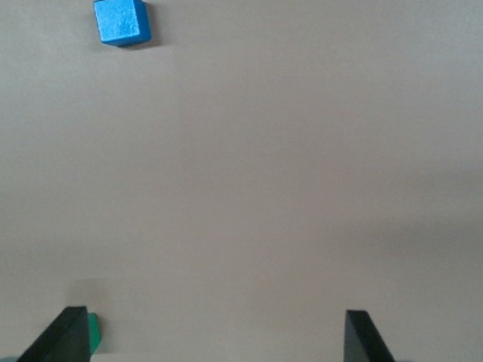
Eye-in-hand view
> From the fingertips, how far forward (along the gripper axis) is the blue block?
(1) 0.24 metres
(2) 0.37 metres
2
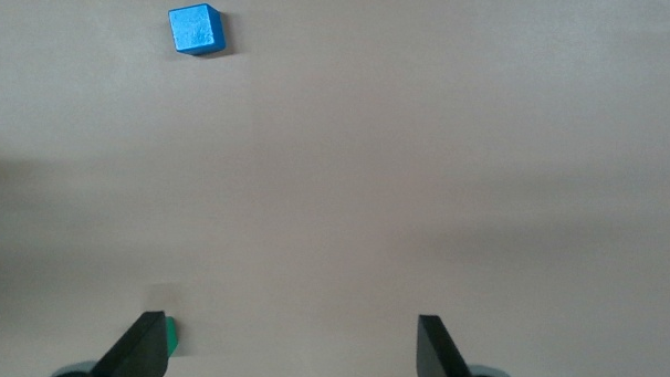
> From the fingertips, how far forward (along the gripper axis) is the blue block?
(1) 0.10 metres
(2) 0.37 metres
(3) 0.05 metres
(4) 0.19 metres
2
